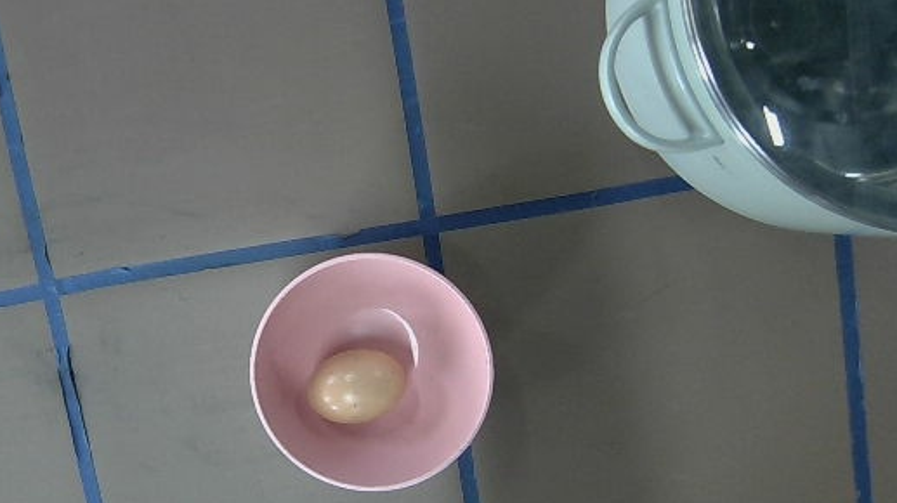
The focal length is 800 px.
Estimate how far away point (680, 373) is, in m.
0.491
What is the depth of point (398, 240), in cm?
48.8
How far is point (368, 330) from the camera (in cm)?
48.8
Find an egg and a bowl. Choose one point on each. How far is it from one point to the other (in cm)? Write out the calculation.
Egg: pixel (358, 385), depth: about 46.3 cm
Bowl: pixel (438, 422), depth: about 47.2 cm
Difference in the image plane: about 5.2 cm
Depth difference = 47.2 - 46.3 = 0.9 cm
Total distance = sqrt(difference in the image plane^2 + depth difference^2) = sqrt(5.2^2 + 0.9^2) = 5.3 cm
